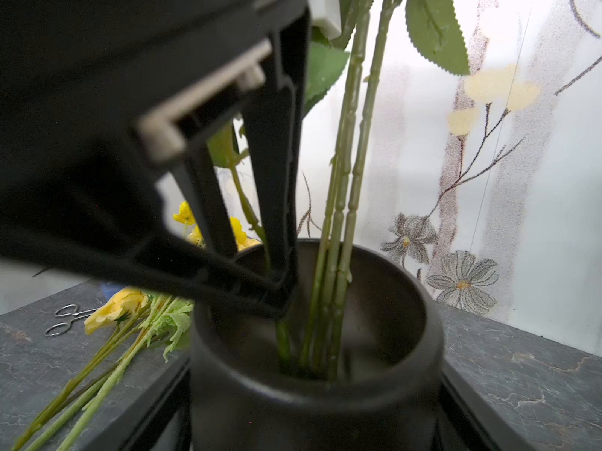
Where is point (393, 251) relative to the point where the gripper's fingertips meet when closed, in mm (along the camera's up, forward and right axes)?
(4, 377, 171)

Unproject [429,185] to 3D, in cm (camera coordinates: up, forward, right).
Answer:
(6.3, 42.5, 21.8)

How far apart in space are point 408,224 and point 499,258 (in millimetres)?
139

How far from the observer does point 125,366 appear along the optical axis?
0.297 metres

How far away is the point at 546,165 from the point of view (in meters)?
0.342

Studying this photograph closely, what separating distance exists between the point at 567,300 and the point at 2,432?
66.3 centimetres

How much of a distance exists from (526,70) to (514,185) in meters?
0.143

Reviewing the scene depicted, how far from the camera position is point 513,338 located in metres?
0.375

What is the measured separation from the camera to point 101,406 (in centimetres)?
26.7

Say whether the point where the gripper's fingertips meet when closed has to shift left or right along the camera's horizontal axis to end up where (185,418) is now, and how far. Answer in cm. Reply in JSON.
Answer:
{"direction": "left", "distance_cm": 4.0}

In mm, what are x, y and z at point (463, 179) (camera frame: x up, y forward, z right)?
(68, 398, 258)

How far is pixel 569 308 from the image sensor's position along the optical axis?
35.3 centimetres

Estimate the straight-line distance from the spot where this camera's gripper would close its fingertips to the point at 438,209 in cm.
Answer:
40.8

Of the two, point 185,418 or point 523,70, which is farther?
point 523,70

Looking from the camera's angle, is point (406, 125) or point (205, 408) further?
point (406, 125)

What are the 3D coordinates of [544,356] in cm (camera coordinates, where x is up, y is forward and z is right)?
(-16.8, 34.7, 33.3)

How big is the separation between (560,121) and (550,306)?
0.240 metres

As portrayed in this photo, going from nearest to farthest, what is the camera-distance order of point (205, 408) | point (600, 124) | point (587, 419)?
point (205, 408), point (587, 419), point (600, 124)

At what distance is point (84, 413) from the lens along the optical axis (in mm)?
257

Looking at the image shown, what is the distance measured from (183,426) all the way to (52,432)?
0.897ft

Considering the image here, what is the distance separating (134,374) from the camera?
300 millimetres

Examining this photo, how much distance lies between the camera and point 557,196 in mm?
341

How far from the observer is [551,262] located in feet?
1.164

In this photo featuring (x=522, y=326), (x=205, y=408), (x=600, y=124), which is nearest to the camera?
(x=205, y=408)

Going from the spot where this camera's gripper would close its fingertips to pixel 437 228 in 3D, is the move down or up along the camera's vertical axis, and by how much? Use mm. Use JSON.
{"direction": "up", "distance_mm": 44}

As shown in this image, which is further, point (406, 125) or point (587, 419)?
point (406, 125)

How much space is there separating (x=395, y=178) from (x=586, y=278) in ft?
0.927
